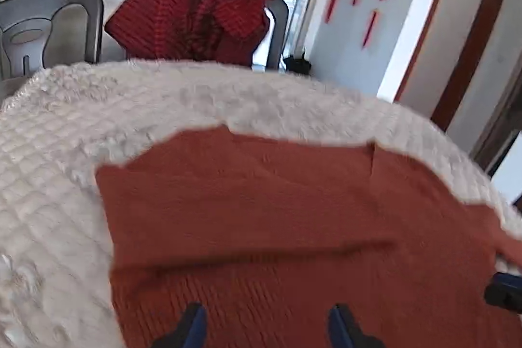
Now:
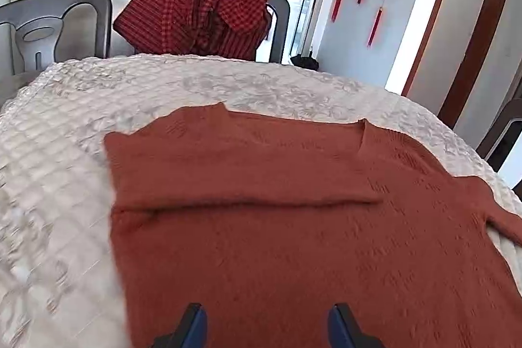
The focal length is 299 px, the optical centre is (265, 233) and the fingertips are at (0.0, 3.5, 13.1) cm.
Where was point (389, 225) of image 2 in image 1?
[405, 269]
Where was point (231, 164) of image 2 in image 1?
[237, 204]
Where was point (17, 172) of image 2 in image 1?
[2, 206]
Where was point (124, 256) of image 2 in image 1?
[129, 326]
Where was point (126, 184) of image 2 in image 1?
[125, 233]
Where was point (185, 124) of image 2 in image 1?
[185, 152]
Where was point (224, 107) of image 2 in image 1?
[227, 129]
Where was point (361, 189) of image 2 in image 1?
[372, 229]
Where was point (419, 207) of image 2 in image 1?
[431, 244]
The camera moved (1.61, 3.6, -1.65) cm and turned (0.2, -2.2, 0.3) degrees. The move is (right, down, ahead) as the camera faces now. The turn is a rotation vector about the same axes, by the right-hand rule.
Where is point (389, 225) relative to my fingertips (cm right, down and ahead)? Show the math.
Match in image 1: (405, 269)
Lens distortion: too large to triangulate
Estimated depth ≈ 22.7 cm
Right of the camera ≈ 10.1 cm
Down from the camera ≈ -0.6 cm
From the fingertips = (right, down, depth) − fingertips = (10.1, -0.6, 22.7) − (0.0, 3.5, 13.1) = (10.1, -4.1, 9.6) cm
If I closed now, would that point be between the fingertips? no
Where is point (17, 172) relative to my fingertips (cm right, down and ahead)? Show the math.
Match in image 1: (2, 206)
Lens distortion: too large to triangulate
Estimated depth ≈ 20.0 cm
Right of the camera ≈ -22.8 cm
Down from the camera ≈ -5.6 cm
From the fingertips = (right, down, depth) − fingertips = (-22.8, -5.6, 20.0) − (0.0, 3.5, 13.1) = (-22.8, -9.1, 6.9) cm
If I closed now, would that point be between the fingertips? no
